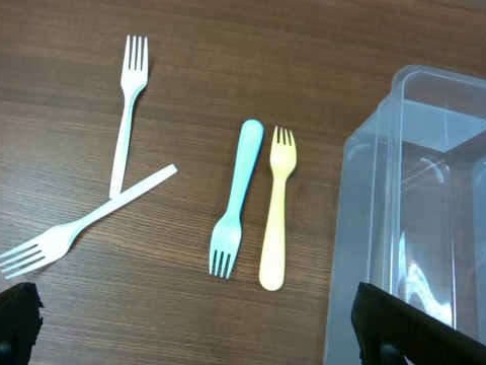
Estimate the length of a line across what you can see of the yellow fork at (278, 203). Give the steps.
True span ≈ 15.8 cm
Endpoints: (269, 290), (286, 130)
Apparent span = √((286 − 269)² + (290 − 130)²) = 161 px
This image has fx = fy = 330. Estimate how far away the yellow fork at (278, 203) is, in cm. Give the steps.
Depth = focal length × true span / apparent span = 330 × 15.8 / 161 = 32.4 cm
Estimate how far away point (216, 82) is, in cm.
35.1
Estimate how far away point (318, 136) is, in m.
0.340
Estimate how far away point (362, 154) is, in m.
0.294
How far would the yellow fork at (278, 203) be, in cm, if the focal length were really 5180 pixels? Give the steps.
Depth = focal length × true span / apparent span = 5180 × 15.8 / 161 = 508.3 cm
